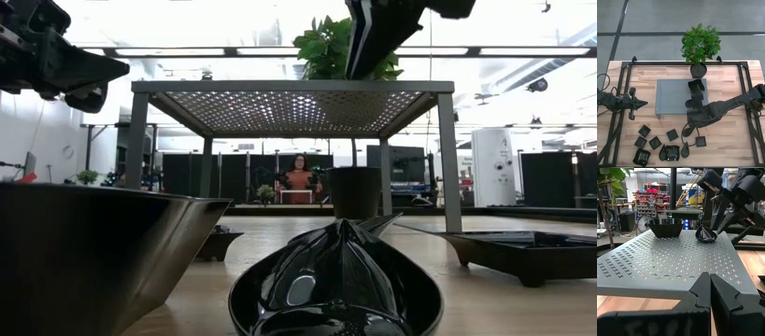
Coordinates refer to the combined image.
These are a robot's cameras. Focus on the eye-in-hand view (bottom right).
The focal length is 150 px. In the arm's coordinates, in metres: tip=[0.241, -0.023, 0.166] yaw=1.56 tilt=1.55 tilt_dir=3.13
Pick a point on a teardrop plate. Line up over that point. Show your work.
Teardrop plate: at (706, 235)
Where the gripper would land: (709, 312)
Error right in the picture ≈ 0.008 m
Error up in the picture ≈ 0.235 m
Picture right, in the arm's axes = (cos(yaw), sin(yaw)) = (cos(1.56), sin(1.56)) = (0.011, 1.000)
Picture up, in the arm's axes = (-sin(yaw), cos(yaw)) = (-1.000, 0.011)
Move = error right * picture right + error up * picture up = 0.008 * (0.011, 1.000) + 0.235 * (-1.000, 0.011) = (-0.235, 0.011) m
Goal = tip + move = (0.241, -0.023) + (-0.235, 0.011) = (0.006, -0.012) m
Length of the move = sqrt((-0.235)^2 + 0.011^2) = 0.235 m
Lined up already (within 0.02 m)? 0.235 >= 0.02, so no
